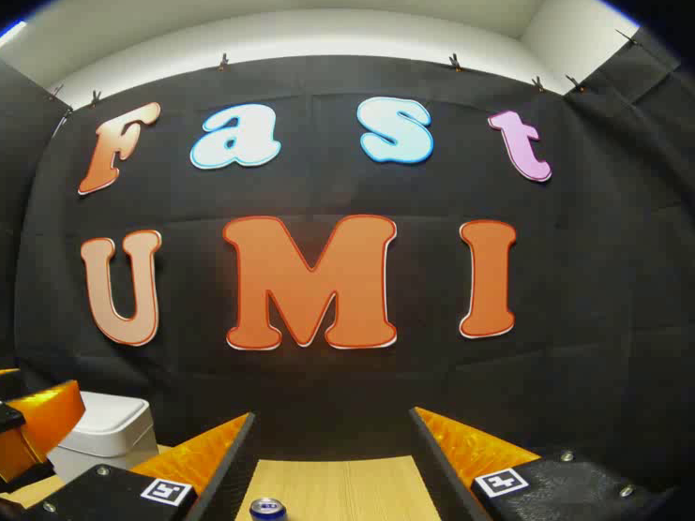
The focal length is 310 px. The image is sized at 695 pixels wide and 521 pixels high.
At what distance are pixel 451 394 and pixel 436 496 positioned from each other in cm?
77.2

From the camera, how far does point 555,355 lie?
0.786 m

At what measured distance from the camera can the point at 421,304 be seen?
2.433 ft

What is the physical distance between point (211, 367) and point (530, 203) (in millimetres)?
1091

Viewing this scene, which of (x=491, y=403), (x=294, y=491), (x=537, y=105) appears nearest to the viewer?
(x=294, y=491)

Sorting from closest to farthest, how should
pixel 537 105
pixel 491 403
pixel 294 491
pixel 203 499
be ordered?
pixel 203 499 < pixel 294 491 < pixel 491 403 < pixel 537 105

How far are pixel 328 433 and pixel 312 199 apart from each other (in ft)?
2.321

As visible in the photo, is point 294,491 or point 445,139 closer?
point 294,491

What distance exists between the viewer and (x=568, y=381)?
78.0cm

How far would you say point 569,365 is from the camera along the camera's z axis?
2.585 feet

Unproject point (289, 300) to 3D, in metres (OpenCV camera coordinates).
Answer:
(-0.137, 0.107, 0.698)

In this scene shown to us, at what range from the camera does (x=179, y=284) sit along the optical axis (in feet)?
2.181

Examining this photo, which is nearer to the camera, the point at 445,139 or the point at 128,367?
the point at 128,367

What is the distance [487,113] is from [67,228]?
1493 mm

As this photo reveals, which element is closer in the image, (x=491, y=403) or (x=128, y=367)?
(x=128, y=367)

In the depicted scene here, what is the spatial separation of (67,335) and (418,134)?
1294mm

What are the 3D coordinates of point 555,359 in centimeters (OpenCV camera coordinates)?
(71.0, 35.2, 78.4)

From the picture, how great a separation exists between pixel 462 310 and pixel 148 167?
3.264 feet

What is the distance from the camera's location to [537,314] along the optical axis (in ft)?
2.589

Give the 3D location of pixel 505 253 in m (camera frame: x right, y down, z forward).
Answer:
(0.456, -0.031, 0.788)

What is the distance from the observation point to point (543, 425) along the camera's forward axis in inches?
29.73

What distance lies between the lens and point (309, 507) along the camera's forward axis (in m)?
0.491

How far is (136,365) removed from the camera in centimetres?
62.7
